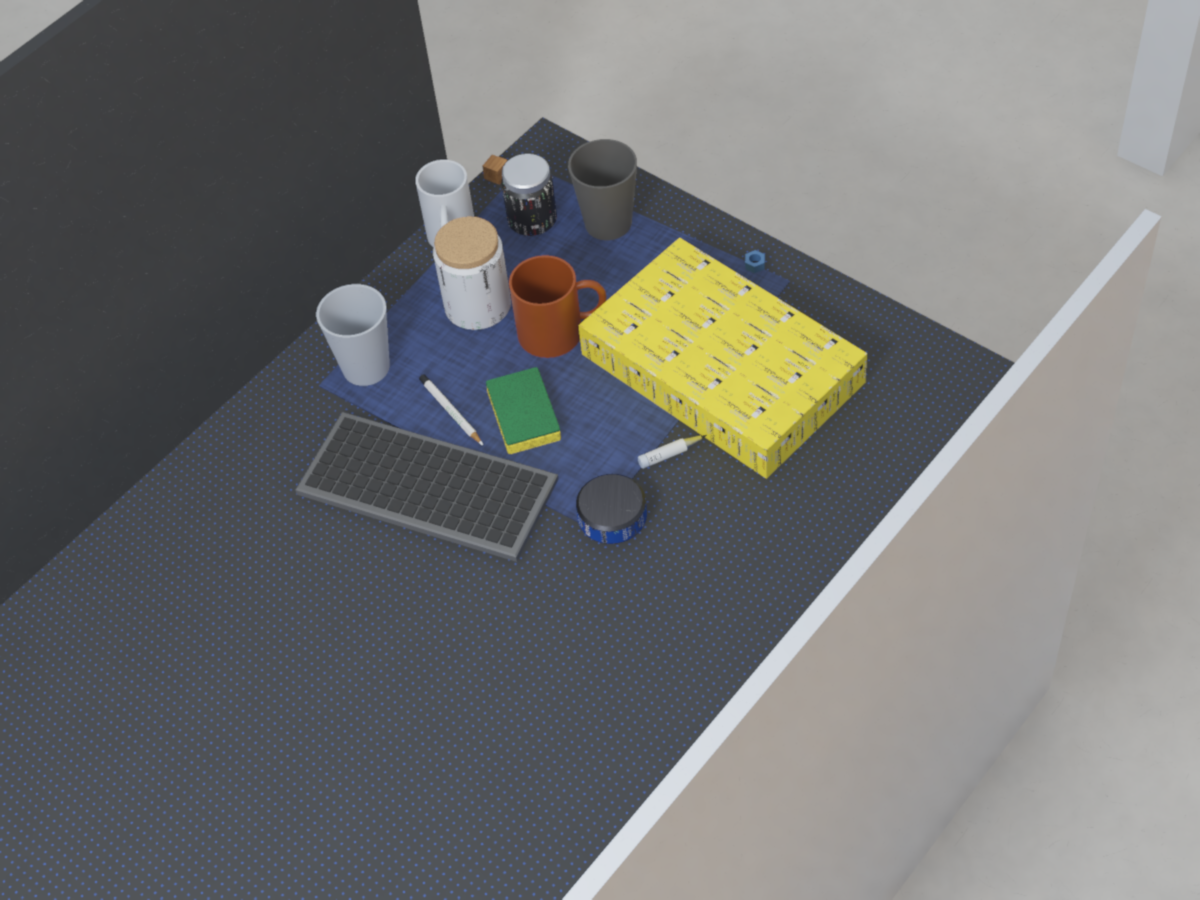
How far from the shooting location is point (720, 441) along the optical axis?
237.7cm

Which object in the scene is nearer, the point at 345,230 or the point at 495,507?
the point at 495,507

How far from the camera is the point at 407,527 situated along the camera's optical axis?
234.4 centimetres

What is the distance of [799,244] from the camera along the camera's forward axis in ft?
11.60

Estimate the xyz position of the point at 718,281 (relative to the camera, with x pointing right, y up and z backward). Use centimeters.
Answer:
(15.3, 21.8, -247.4)

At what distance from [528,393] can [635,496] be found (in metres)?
0.22

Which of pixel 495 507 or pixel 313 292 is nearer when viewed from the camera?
pixel 495 507

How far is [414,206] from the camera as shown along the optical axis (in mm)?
3046

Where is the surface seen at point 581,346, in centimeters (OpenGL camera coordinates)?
(-2.4, 13.4, -248.0)

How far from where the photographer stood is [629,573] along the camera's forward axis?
2289mm

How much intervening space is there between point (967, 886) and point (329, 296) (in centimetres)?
124.9

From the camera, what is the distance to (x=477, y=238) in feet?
8.04

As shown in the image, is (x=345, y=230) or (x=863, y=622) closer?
(x=863, y=622)

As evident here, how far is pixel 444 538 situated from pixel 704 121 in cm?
165.1

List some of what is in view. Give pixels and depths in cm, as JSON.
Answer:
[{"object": "cup", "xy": [604, 186], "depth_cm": 262.1}, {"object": "mug", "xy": [561, 308], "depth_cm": 242.8}]

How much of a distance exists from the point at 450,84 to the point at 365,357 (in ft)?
5.10

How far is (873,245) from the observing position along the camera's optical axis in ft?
11.55

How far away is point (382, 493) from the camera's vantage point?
2.36 meters
